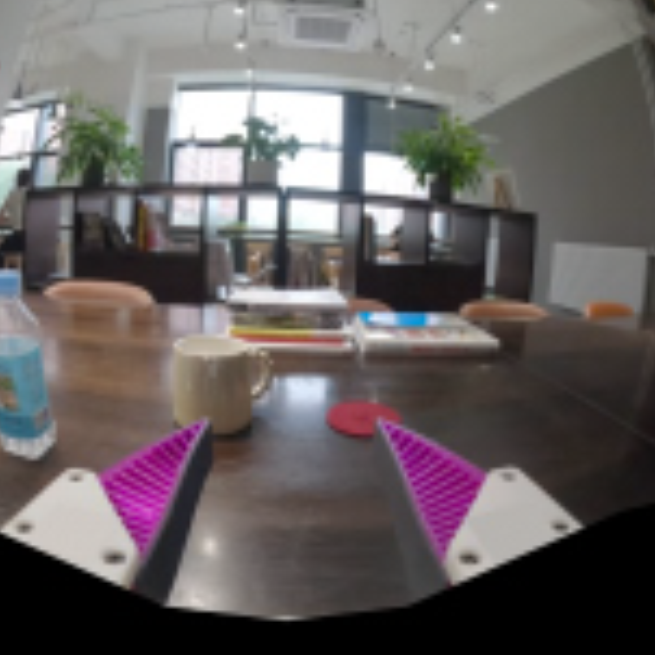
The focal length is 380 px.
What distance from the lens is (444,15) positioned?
3.52 meters

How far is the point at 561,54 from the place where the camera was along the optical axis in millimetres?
3071

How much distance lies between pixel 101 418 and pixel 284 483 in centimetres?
22.1

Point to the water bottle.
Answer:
(19, 370)

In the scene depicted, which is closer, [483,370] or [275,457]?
[275,457]

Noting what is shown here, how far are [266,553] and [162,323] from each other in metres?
0.68

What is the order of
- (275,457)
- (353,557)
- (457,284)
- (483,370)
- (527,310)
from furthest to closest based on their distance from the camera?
(457,284)
(527,310)
(483,370)
(275,457)
(353,557)

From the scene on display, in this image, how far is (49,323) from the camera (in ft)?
2.24

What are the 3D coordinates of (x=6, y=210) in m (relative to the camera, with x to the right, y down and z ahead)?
(-2.741, -0.911, 2.255)

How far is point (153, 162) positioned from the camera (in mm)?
5509

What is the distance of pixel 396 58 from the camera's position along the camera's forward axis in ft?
16.84

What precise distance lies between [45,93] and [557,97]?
26.486 ft

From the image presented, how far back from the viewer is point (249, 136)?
1.79 meters

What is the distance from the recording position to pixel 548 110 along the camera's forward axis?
3.65 m

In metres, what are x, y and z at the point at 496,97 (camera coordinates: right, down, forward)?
(2.823, -3.489, 4.761)

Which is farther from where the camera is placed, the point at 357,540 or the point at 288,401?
the point at 288,401

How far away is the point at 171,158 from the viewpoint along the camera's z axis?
18.273 feet

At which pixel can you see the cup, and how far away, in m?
(223, 383), 0.368 m

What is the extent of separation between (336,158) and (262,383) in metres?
6.25
